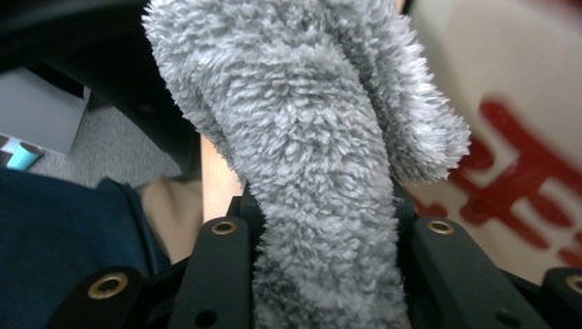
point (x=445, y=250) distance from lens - 6.4 cm
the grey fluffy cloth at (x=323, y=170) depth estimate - 7.1 cm
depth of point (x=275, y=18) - 7.0 cm
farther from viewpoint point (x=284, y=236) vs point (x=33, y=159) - point (x=33, y=159)
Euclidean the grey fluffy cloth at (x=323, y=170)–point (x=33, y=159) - 154.5 cm
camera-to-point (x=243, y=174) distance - 8.0 cm
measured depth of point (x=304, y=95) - 7.1 cm
